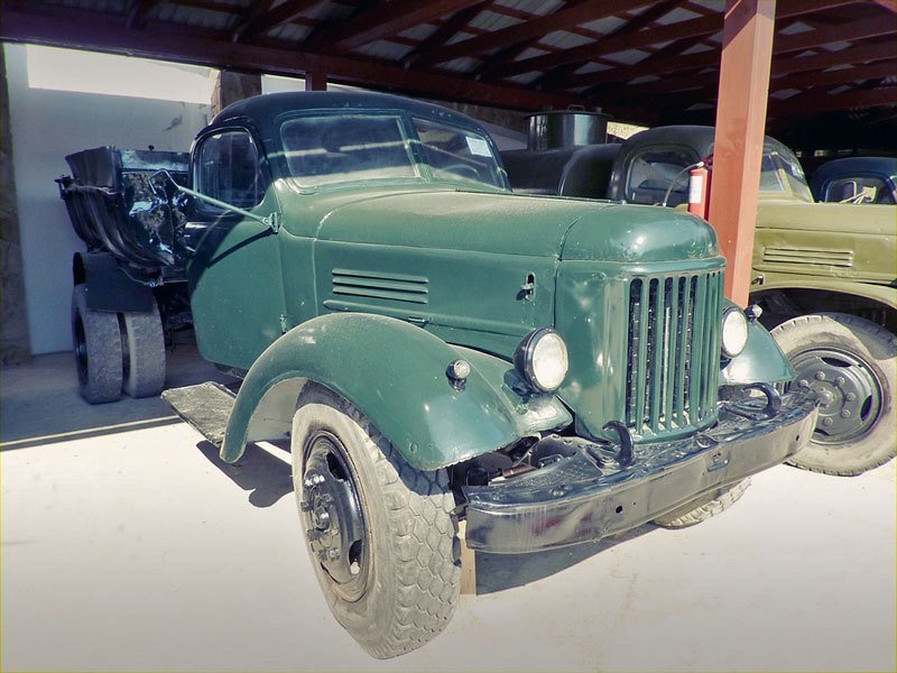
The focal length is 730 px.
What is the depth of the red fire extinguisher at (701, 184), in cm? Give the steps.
Opposite edges: (709, 156), (704, 218)
Real size ~ 38.7 cm
Apparent size = sqrt((709 - 704)**2 + (218 - 156)**2) = 62 px
Distance = focal length * real size / apparent size = 730 * 38.7 / 62 = 455.7 cm
